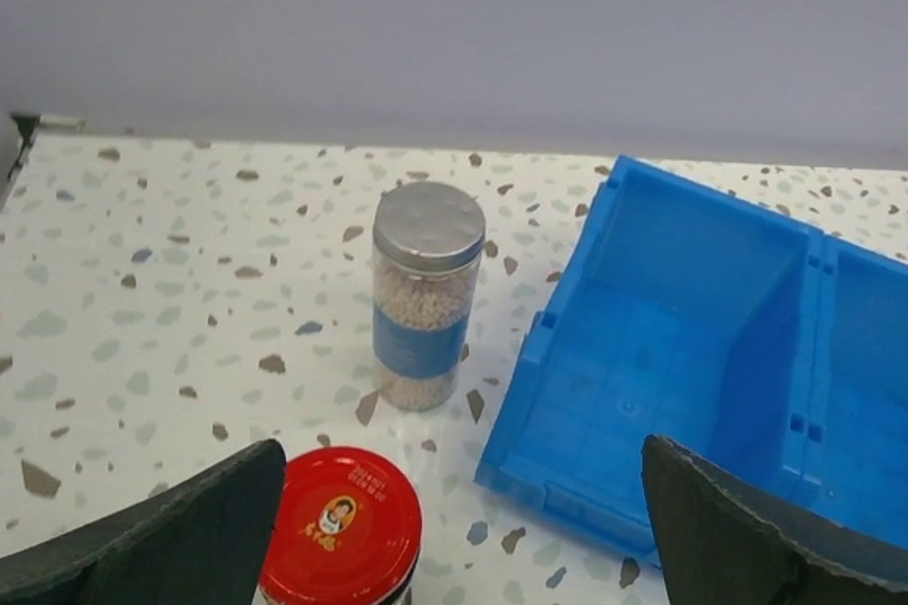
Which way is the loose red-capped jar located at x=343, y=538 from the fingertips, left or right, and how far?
left: 4.9 cm

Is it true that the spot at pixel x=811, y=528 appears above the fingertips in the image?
no

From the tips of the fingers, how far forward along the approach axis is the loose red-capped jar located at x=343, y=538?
around 1.7 cm

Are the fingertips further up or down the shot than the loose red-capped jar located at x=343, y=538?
up

